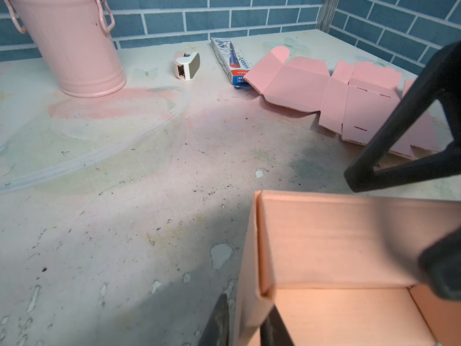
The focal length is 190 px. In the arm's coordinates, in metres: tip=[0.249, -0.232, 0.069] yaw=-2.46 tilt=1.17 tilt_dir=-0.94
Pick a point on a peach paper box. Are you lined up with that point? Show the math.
Peach paper box: pixel (297, 242)
Where the gripper would land, going straight down: (230, 323)
Offset right in the picture ≈ 0.013 m
Offset up in the picture ≈ 0.008 m
Picture right, in the arm's axes = (cos(yaw), sin(yaw)) = (cos(-2.46), sin(-2.46)) = (-0.777, -0.630)
Picture up, in the arm's axes = (-sin(yaw), cos(yaw)) = (0.630, -0.777)
Move = offset right × picture right + offset up × picture up = 0.013 × (-0.777, -0.630) + 0.008 × (0.630, -0.777) = (-0.005, -0.014) m
Goal = tip + move = (0.249, -0.232) + (-0.005, -0.014) = (0.244, -0.246) m
Distance to move = √((-0.005)² + (-0.014)²) = 0.015 m
Lined up (within 0.02 m)? 0.015 < 0.02, so yes
